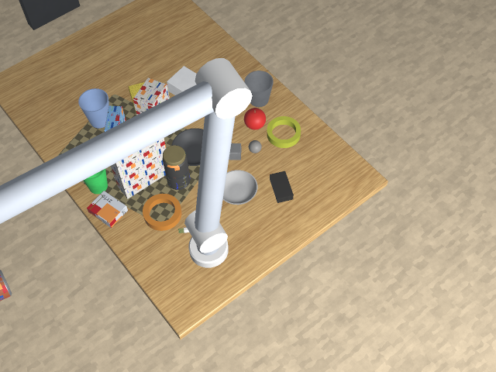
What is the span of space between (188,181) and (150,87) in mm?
299

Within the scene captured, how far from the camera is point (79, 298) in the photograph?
273.0cm

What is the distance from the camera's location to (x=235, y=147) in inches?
80.28

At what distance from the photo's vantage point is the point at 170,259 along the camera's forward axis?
1887 mm

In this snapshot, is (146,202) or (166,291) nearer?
(166,291)

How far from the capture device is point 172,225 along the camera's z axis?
1931 millimetres

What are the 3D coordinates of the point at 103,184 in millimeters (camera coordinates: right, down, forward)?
(-420, -6, 1969)

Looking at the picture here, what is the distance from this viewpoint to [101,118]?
208.7cm

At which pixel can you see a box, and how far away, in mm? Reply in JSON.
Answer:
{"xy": [107, 208], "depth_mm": 1944}

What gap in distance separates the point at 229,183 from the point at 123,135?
742mm

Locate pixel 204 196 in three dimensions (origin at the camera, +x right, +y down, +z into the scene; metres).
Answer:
(-0.105, 0.025, 1.624)

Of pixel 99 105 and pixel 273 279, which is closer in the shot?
pixel 99 105

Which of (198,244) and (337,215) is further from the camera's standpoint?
(337,215)

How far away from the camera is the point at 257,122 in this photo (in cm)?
207.3

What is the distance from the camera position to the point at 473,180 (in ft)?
9.849

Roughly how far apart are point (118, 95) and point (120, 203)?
0.427 m

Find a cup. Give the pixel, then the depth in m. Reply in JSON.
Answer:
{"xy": [259, 85], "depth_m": 2.176}

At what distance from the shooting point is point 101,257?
111.26 inches

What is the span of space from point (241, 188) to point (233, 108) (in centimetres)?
66.4
